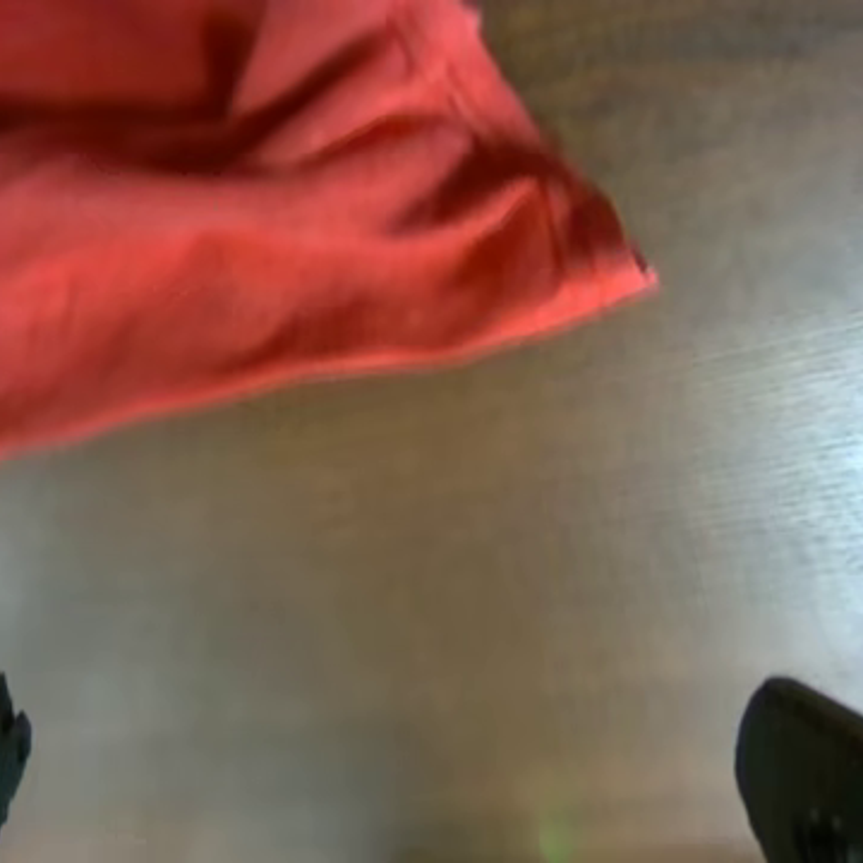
**Determine if the cloth seen at [20, 224] is positioned left of the end effector. (Y/N)**
Y

**In the camera's picture, would you move the gripper up or down to point at the cloth seen at [20, 224]?**
up

**Tool tip moves 6.4 inches along its heading. Still short of the cloth seen at [20, 224] afterwards? (Y/N)**
N

